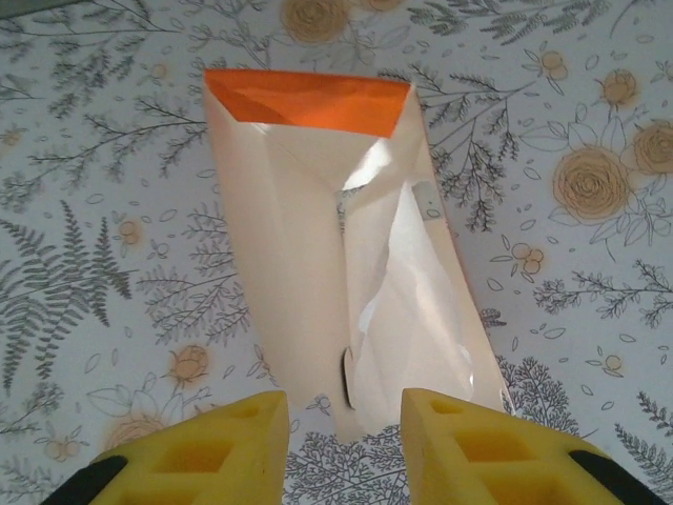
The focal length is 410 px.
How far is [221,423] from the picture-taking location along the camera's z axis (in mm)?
74

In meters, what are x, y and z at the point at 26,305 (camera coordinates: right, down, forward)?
(-0.178, 0.030, 0.231)

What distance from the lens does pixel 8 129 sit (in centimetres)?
24.2

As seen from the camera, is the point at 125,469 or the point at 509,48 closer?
the point at 125,469

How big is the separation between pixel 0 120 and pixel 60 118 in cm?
3.7

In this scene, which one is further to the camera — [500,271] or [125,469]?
[500,271]

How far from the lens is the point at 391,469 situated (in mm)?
209

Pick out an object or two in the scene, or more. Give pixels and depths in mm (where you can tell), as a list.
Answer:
- filter packet (315, 242)
- table (589, 316): 210 mm

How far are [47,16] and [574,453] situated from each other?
33.4 cm

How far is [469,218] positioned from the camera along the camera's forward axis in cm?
21.9

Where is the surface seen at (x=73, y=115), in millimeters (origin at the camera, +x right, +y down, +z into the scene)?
(-158, -81, 241)

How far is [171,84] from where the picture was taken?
23.8 centimetres

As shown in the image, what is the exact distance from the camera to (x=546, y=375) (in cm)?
20.9

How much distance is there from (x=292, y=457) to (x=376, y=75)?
0.21 m

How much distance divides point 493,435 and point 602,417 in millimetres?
177

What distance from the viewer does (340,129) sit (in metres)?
0.10

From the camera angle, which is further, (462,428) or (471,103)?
(471,103)

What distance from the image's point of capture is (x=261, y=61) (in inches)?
9.29
